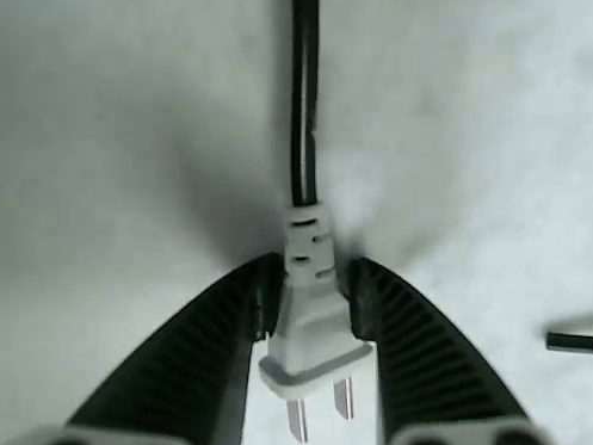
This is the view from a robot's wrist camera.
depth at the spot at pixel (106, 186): 129 mm
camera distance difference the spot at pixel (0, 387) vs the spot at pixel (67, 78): 39 mm
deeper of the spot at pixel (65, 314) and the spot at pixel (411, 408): the spot at pixel (65, 314)
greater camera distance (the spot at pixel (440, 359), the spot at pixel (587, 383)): the spot at pixel (587, 383)
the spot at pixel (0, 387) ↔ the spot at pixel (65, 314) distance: 33 mm
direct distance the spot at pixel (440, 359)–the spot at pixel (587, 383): 78 mm
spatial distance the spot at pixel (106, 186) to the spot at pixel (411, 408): 84 mm
